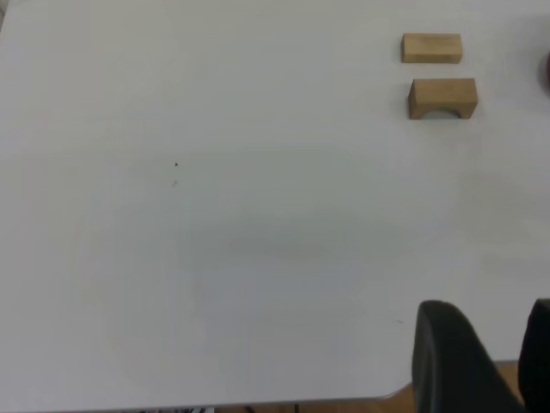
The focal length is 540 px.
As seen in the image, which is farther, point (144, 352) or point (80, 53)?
point (80, 53)

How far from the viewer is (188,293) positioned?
0.496 meters

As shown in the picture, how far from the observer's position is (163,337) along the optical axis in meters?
0.478

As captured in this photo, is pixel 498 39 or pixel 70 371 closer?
pixel 70 371

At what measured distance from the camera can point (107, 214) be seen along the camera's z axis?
1.766 feet

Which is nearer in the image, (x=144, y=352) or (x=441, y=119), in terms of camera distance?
(x=144, y=352)

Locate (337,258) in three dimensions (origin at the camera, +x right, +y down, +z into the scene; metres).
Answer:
(0.058, 0.049, 0.505)

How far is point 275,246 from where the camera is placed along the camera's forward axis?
513 mm

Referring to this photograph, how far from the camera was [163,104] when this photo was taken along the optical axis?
0.597m

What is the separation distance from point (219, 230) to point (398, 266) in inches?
6.78

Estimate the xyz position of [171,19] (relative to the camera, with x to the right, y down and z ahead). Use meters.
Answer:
(-0.123, -0.222, 0.655)

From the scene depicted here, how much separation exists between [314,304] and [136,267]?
17.0 centimetres

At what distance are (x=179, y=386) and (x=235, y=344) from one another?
57 millimetres

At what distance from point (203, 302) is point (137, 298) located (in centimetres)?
6.1

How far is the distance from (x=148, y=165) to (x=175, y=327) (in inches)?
6.90

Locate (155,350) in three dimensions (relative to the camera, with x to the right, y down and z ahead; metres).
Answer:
(-0.103, 0.125, 0.474)

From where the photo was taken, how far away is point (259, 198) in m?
0.538

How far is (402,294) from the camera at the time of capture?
0.486 m

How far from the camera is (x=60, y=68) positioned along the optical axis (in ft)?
2.058

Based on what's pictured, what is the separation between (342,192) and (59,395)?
0.311 meters

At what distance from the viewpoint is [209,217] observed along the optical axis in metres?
0.531
